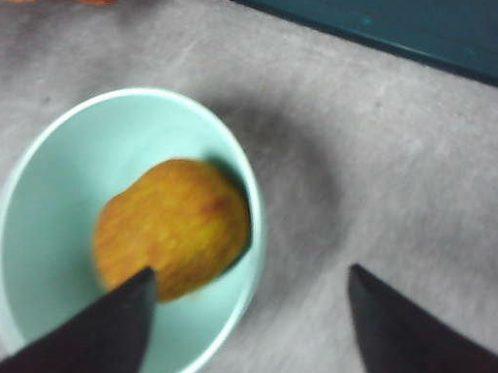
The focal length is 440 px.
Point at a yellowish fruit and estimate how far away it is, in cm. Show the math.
Pixel: (172, 227)
Opposite edges: (104, 285), (234, 182)
Size in pixels = √((234 − 104)² + (285 − 182)²) = 166 px
Real size ≈ 7.0 cm
Distance = focal length × real size / size in pixels = 440 × 7.0 / 166 = 18.6 cm
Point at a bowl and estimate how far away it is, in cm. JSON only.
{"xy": [40, 187], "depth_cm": 19.5}
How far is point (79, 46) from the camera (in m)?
0.271
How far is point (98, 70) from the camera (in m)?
0.263
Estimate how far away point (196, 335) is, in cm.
18.4
